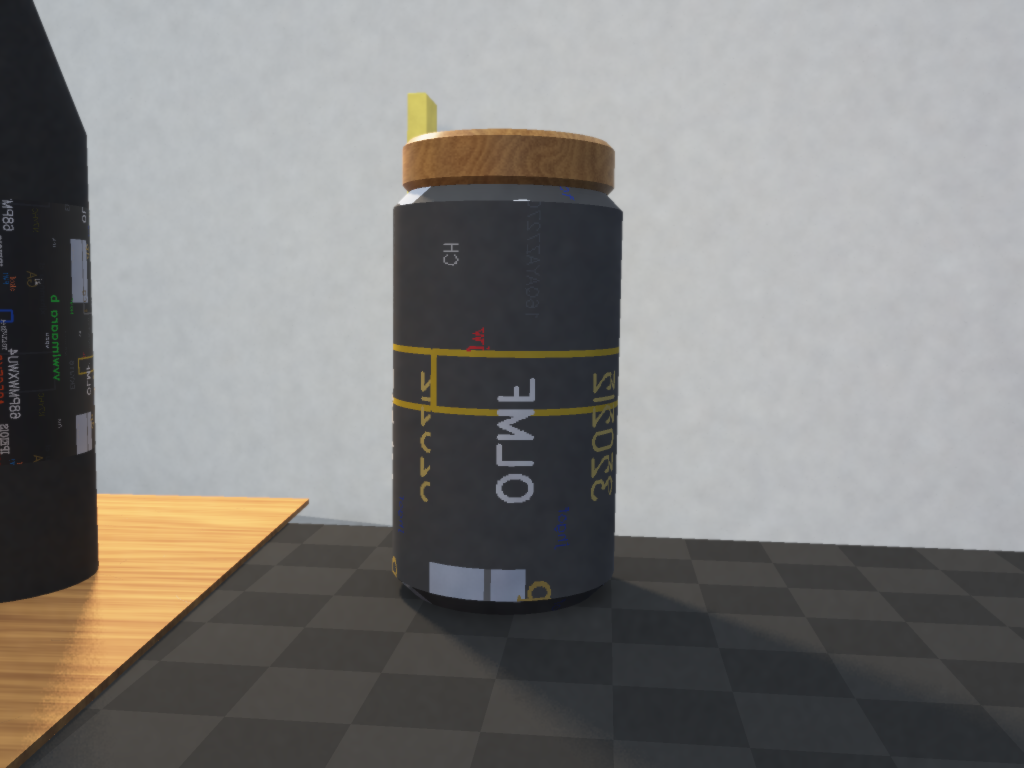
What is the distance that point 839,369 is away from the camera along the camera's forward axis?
10.426 ft

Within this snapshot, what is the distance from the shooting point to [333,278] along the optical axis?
149.22 inches

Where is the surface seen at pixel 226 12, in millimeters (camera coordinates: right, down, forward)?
(-1144, -1488, 3850)

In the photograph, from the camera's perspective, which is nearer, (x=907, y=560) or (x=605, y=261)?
(x=605, y=261)

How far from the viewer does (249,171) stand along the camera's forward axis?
387.8cm

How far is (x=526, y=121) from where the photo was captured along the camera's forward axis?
346.7 cm

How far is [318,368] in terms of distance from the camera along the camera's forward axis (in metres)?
3.849

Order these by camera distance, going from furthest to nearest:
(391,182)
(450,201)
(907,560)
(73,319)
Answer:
1. (391,182)
2. (907,560)
3. (73,319)
4. (450,201)

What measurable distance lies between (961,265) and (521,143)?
312.0 cm

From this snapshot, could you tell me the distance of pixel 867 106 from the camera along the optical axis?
308.0cm

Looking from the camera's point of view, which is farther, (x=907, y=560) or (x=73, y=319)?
(x=907, y=560)

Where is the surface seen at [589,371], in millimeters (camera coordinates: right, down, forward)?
(22, -4, 276)

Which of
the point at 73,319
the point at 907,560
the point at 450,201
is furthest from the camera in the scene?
the point at 907,560

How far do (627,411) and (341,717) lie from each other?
128.11 inches

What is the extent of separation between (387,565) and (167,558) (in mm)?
74

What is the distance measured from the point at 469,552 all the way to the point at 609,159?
121 millimetres

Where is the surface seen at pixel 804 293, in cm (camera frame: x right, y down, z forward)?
(97.2, -30.1, 319.5)

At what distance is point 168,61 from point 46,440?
4.124m

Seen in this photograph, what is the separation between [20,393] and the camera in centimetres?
27.5

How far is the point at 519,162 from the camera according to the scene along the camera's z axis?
26.4cm

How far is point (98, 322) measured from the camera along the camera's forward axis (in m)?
4.203

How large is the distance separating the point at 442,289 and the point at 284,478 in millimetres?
3814

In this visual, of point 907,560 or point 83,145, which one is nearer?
point 83,145
